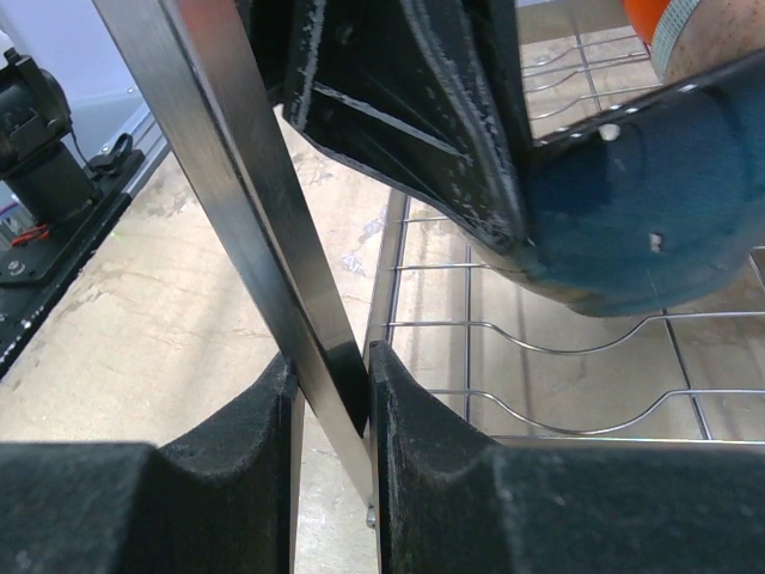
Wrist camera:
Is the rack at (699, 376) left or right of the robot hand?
right

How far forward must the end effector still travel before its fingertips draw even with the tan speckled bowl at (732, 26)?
12.5cm

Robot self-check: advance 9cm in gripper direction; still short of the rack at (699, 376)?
no

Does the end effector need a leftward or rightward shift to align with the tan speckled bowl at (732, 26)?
right

